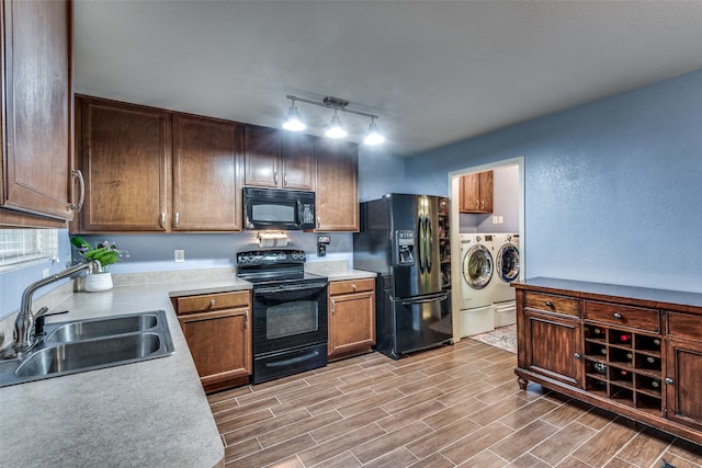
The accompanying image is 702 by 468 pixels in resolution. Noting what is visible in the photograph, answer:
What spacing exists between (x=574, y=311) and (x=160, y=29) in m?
3.09

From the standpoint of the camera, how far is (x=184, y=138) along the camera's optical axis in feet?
9.37

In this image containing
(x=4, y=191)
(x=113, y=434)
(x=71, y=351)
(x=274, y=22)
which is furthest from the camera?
(x=274, y=22)

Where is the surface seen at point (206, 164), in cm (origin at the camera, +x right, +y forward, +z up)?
(-126, 295, 61)

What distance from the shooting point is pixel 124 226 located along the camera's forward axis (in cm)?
263

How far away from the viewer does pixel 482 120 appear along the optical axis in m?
3.07

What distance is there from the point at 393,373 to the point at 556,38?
2.76 meters

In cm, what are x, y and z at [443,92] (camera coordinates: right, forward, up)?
(68, 247, 104)

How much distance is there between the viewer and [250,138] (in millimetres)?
3146

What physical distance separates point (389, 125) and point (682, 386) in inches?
108

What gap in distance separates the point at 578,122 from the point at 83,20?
3.36 meters

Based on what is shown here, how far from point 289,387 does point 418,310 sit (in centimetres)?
153

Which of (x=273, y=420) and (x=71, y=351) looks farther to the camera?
(x=273, y=420)

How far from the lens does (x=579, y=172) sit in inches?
109

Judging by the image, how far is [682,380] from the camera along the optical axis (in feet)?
6.34

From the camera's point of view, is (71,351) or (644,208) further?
(644,208)

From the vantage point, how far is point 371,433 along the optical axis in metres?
2.17

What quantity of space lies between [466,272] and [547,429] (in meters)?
2.06

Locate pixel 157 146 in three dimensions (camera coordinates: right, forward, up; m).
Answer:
(-1.58, 2.74, 0.72)

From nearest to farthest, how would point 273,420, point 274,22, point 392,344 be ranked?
point 274,22 < point 273,420 < point 392,344

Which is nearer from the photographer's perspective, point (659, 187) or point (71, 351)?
point (71, 351)

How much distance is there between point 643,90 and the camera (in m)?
2.41

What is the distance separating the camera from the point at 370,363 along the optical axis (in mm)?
3342
